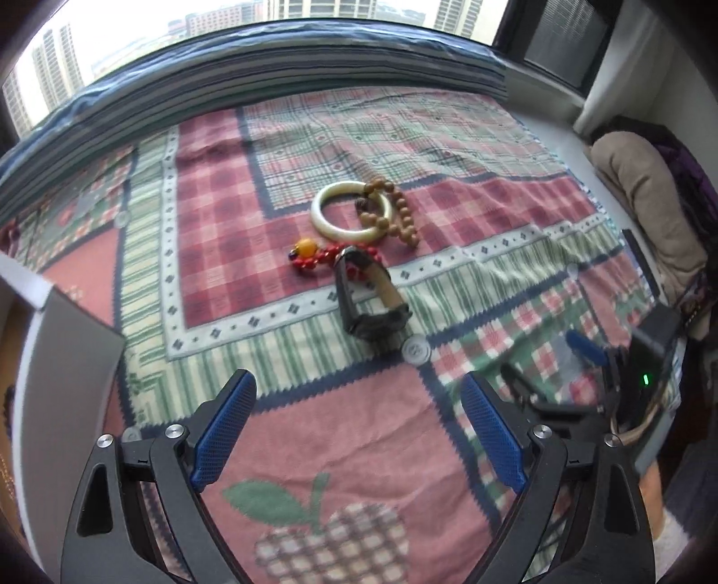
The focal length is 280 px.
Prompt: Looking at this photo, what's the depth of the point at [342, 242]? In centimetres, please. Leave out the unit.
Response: 24.2

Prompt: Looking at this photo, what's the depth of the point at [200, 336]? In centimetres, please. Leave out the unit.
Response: 19.6

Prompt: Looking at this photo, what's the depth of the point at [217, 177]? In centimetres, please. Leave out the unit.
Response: 27.3

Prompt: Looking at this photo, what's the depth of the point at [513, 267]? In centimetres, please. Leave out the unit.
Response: 26.2

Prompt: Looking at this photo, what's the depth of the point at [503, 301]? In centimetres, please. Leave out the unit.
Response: 24.2

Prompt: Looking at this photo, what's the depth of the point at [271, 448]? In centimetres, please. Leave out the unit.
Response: 16.8

